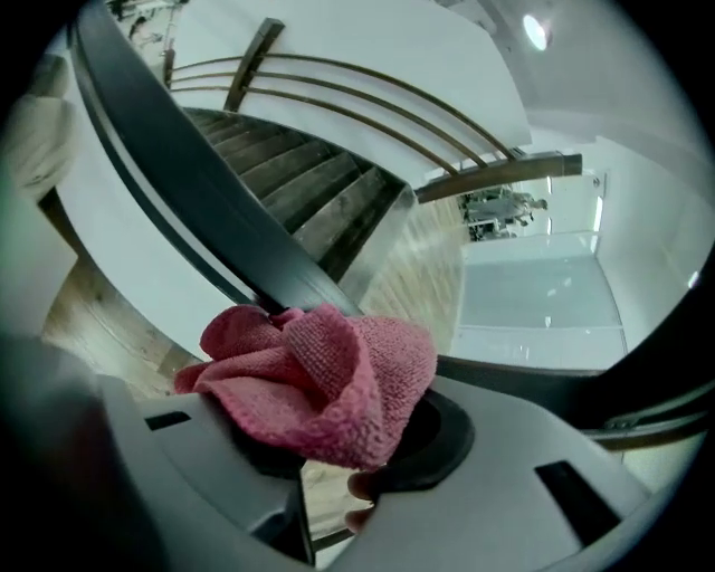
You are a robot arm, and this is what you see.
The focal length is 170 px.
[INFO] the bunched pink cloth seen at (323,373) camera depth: 6.6 cm
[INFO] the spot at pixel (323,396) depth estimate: 6.6 cm
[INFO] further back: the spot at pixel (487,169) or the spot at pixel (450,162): the spot at pixel (450,162)
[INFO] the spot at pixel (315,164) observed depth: 112.2 cm
